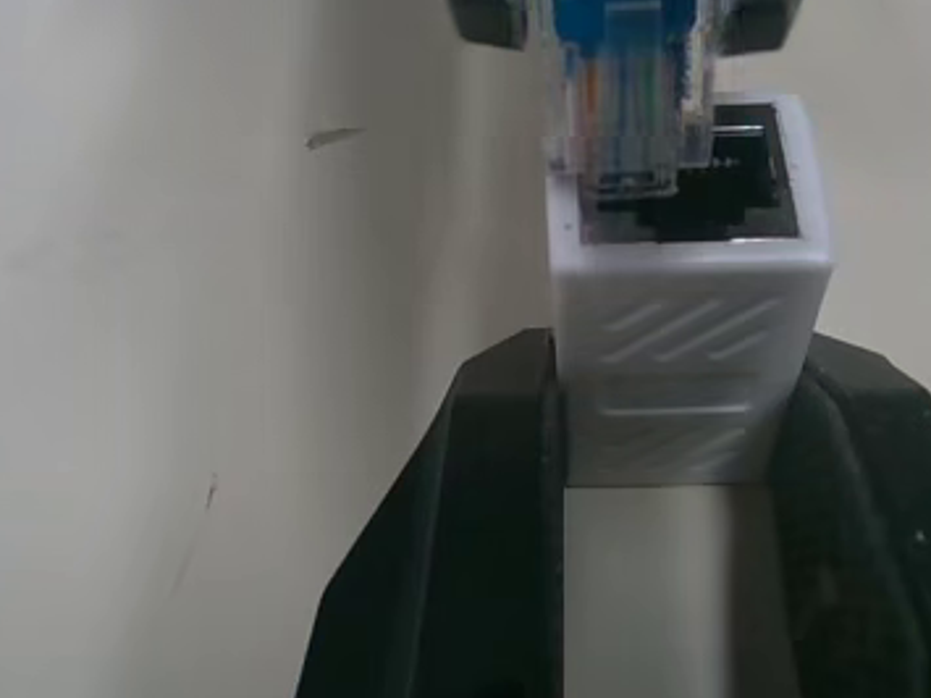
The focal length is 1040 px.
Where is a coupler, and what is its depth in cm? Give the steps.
Position in the image: (688, 321)
Opposite edges: (555, 299), (828, 283)
Size in pixels = √((828 − 555)² + (299 − 283)²) = 273 px
Real size ≈ 2.0 cm
Distance from the camera = focal length × real size / size in pixels = 1040 × 2.0 / 273 = 7.6 cm
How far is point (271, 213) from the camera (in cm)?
12.1
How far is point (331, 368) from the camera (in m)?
0.107
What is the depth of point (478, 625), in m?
0.062
